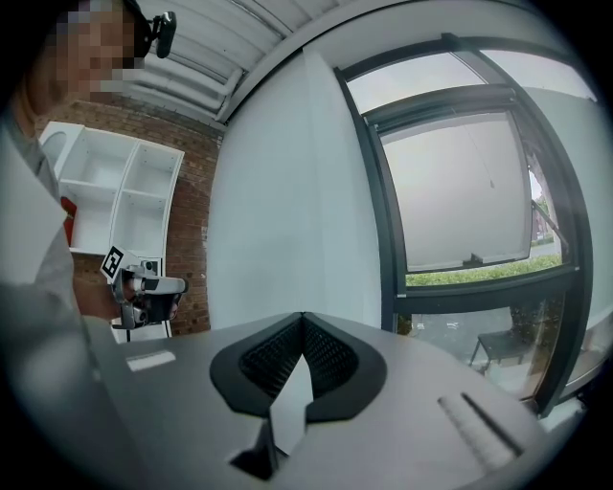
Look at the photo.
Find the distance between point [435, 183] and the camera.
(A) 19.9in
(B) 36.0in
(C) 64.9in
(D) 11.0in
A
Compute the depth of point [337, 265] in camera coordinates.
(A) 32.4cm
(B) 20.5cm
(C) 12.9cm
A
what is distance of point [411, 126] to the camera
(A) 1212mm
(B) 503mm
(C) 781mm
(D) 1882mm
B
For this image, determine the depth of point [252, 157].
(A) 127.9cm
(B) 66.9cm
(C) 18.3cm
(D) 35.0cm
B
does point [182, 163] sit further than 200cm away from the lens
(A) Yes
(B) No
B
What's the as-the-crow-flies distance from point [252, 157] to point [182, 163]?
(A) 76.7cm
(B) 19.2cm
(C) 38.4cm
A
